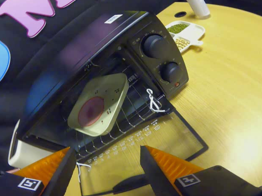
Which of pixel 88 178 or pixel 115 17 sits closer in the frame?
pixel 115 17

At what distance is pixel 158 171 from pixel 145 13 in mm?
193

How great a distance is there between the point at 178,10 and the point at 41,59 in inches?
27.35

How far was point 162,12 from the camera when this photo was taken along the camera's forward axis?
543mm

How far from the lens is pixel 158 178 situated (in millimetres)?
91

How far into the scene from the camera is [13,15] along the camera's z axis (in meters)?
0.346

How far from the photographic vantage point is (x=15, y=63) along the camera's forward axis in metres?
0.478

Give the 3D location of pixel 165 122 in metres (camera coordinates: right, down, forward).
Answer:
(0.069, 0.055, 0.265)

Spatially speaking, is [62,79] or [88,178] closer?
[62,79]

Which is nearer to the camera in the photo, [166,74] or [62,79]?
[62,79]

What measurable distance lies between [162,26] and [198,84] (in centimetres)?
16.6

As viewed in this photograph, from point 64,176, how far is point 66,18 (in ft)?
2.238

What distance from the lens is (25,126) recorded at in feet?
0.574

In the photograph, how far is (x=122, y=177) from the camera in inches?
9.36

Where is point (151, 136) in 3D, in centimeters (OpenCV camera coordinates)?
(4.3, 8.6, 26.3)

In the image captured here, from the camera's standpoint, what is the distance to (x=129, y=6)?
1.925ft

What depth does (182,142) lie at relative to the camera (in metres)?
0.226

